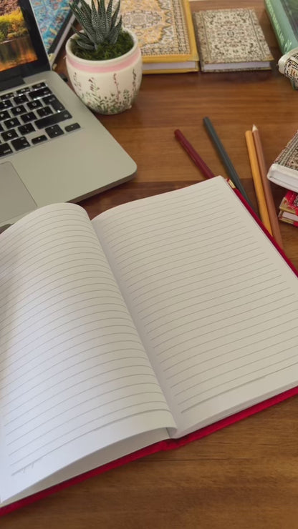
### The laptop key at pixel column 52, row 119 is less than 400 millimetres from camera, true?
no

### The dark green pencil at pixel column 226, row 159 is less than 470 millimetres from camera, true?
no

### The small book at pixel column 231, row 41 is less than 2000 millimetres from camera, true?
yes

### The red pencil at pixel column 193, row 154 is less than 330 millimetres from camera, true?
no

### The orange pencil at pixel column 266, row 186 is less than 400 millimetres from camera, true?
no

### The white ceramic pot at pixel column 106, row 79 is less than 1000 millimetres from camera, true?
yes

